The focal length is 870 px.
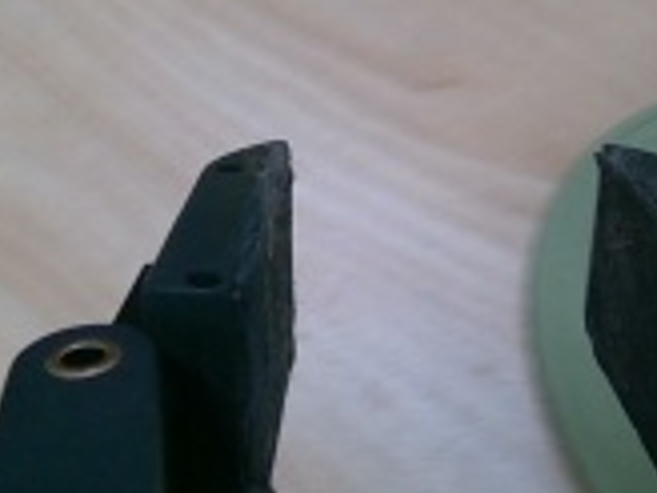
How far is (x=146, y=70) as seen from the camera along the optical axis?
24.0cm

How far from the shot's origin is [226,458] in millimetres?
80

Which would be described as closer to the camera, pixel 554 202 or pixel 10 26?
pixel 554 202

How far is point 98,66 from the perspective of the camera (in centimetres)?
24.0

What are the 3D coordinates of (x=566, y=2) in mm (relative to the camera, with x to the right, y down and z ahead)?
(73, -75, 260)

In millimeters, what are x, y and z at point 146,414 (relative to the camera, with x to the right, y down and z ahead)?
(-13, 12, 66)

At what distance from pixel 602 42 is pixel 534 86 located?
0.097ft

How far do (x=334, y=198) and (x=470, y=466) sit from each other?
0.073m

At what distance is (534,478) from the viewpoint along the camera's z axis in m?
0.178

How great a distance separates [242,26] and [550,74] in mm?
90

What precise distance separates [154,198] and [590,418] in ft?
0.373

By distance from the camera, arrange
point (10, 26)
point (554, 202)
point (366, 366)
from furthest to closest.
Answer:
point (10, 26) → point (554, 202) → point (366, 366)

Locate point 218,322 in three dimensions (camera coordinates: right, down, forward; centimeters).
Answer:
(-0.9, 0.6, 7.5)

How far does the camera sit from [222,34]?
249mm

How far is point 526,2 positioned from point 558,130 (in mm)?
52

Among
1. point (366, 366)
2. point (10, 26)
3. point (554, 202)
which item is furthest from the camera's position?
point (10, 26)

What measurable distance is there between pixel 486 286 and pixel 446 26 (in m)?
0.089

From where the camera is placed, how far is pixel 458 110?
0.234 meters

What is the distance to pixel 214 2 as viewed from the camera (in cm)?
25.6

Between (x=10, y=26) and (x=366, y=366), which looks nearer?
(x=366, y=366)

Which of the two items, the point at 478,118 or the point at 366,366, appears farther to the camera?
the point at 478,118

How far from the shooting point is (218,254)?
3.16 inches

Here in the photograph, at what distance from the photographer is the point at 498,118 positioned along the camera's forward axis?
23.3cm
